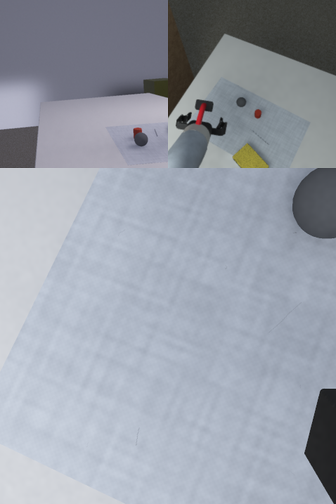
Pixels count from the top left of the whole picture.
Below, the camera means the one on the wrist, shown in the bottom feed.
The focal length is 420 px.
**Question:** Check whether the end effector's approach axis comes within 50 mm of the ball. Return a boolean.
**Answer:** False

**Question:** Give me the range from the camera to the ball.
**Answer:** Around 201 mm

